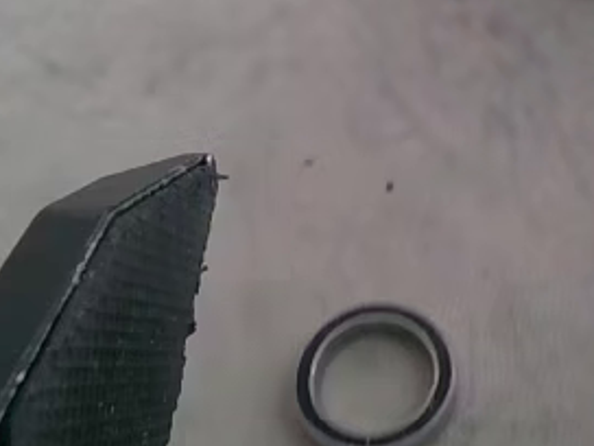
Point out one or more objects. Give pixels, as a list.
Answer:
- small metal ring [376,379]

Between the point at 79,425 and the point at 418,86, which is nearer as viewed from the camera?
the point at 79,425

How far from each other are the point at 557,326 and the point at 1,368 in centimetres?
7.2

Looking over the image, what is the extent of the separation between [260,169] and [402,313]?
0.117 ft

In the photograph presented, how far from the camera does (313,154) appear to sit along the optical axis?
137mm

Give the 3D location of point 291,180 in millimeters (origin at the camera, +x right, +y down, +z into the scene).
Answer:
(-1, -7, 135)

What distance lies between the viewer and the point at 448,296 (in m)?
0.118

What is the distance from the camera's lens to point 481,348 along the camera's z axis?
0.370ft

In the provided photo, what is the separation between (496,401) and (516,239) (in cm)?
2.4

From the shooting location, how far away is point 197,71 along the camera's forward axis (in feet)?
0.505

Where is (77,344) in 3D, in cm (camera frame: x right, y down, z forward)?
(-1.7, 0.9, 7.2)

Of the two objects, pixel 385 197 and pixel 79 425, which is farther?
pixel 385 197

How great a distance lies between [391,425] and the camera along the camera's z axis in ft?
0.358

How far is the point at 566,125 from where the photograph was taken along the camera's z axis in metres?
0.130

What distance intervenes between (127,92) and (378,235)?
55 millimetres

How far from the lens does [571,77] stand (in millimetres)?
136

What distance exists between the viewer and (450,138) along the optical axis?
13.4cm

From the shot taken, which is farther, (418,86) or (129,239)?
(418,86)
